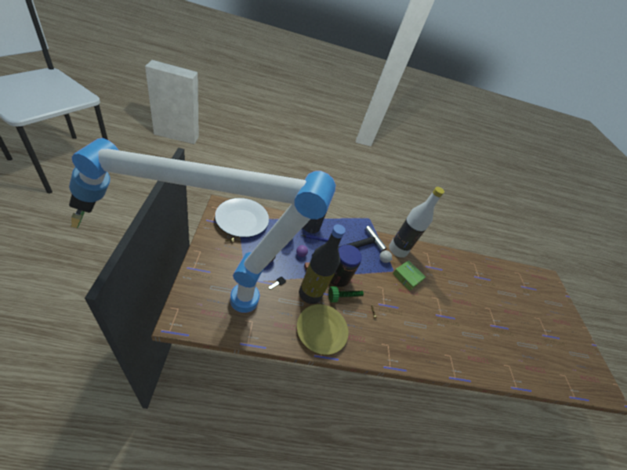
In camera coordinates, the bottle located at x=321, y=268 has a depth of 85.5 centimetres.
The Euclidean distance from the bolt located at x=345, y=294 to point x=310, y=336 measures 17.2 centimetres.
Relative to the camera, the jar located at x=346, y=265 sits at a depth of 97.0 centimetres.
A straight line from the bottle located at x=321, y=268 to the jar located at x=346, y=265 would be 13.9 centimetres long.
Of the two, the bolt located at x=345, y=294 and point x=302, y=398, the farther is point x=302, y=398.
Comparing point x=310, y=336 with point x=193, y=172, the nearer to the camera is point x=193, y=172.
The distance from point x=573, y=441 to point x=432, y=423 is 77.8 centimetres.
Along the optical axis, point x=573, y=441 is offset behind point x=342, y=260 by 68.4 centimetres.
